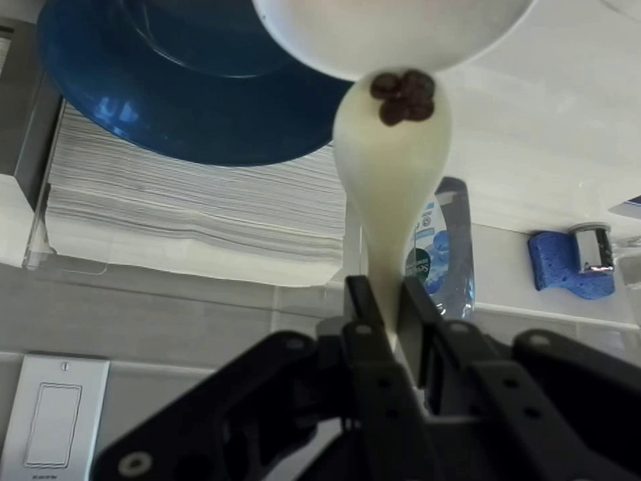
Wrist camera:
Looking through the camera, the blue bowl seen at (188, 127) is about 0.34 m away.
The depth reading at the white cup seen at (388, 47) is 0.19 m.
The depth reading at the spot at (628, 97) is 0.38 m.
